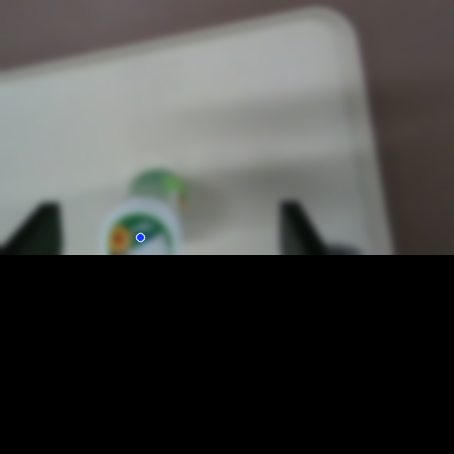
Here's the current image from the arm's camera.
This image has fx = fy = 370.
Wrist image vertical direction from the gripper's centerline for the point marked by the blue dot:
down
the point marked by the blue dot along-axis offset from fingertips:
0.091 metres
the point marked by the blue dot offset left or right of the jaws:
left 0.029 metres
